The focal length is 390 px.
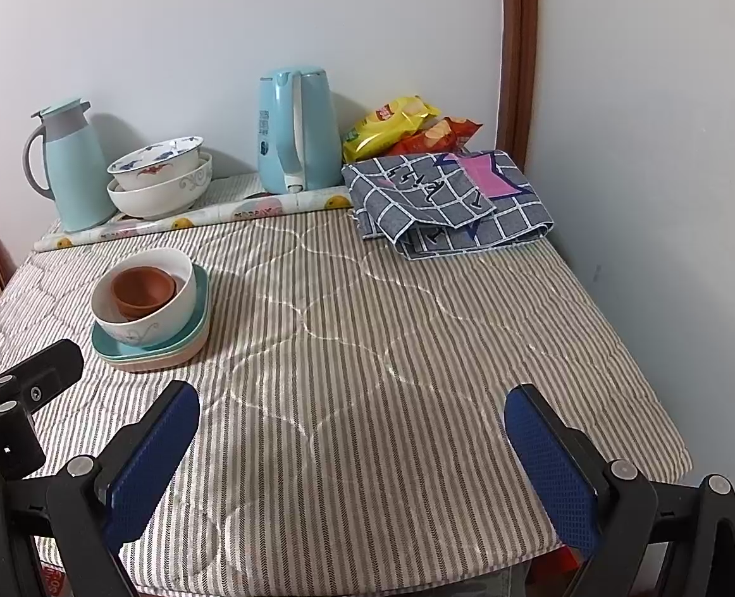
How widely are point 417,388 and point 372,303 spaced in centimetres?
12.2

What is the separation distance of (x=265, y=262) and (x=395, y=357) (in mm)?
225

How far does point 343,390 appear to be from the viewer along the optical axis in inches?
13.71

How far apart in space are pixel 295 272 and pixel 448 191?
0.246 m

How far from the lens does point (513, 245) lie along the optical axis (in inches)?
20.20

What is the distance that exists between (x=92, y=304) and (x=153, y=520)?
223 millimetres

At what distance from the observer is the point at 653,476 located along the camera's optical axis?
25.6cm

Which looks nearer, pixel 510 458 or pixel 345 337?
pixel 510 458

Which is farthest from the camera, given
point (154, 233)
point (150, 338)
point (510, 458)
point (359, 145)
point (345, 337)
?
point (359, 145)

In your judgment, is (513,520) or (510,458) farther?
(510,458)

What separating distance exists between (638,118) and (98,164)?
881 millimetres

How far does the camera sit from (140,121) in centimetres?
60.3

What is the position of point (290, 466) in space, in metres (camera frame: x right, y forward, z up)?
(-0.062, 0.294, -0.138)

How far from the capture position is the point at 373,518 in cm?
26.1

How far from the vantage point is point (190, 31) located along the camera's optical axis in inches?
20.52

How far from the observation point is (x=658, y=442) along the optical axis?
281 mm

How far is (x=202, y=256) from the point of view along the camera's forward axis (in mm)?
510

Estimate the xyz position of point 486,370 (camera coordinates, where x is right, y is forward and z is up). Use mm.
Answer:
(115, 361, -70)

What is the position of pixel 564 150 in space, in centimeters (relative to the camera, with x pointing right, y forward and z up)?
(35.7, 59.8, 25.9)

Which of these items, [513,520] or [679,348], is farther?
[679,348]

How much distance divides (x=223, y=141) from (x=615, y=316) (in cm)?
76.8

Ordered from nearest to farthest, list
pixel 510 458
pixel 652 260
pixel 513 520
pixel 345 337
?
pixel 513 520 < pixel 510 458 < pixel 345 337 < pixel 652 260

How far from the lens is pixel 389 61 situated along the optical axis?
628mm
